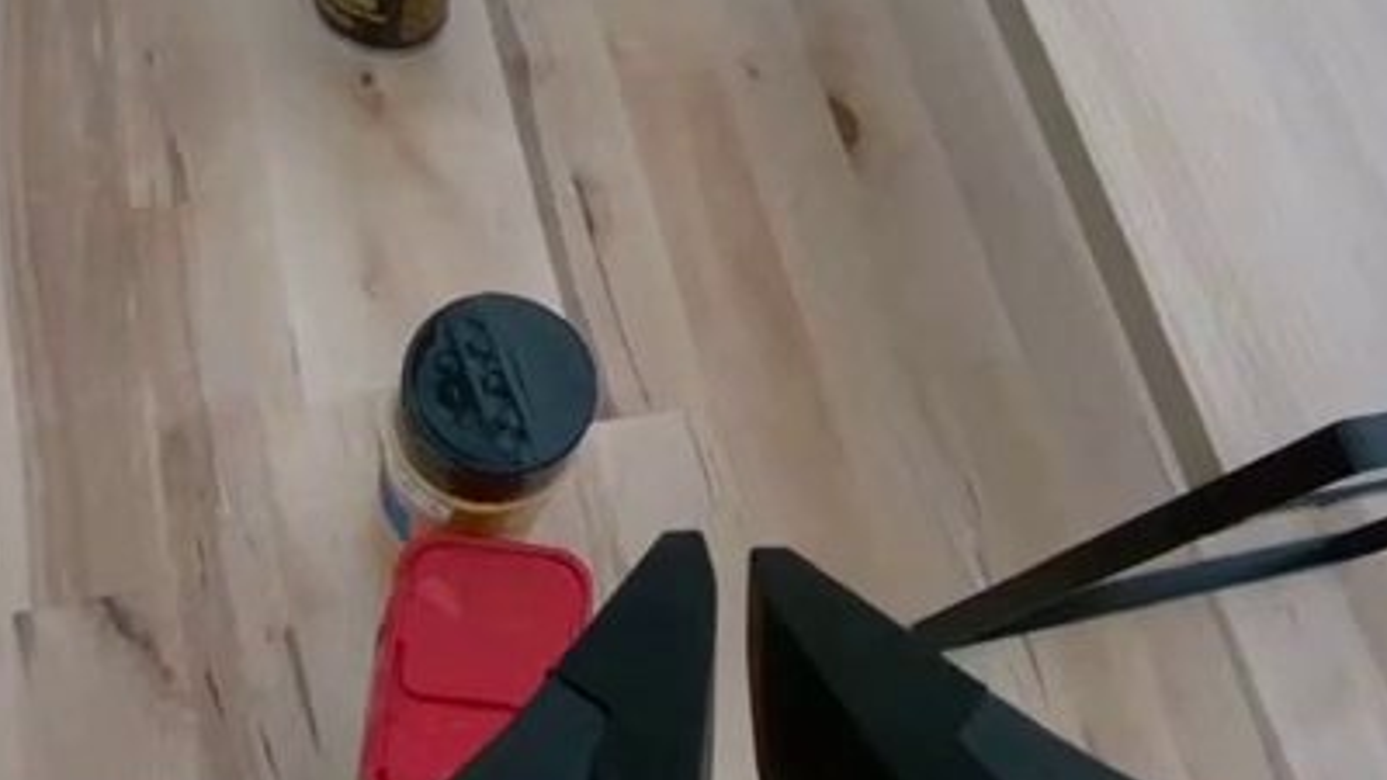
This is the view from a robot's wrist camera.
Query: Estimate the dark-lidded orange jar @ column 487, row 428's real width, not how big it looks in the image. (Unit: centimetres) Return JSON.
Result: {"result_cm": 4.6}
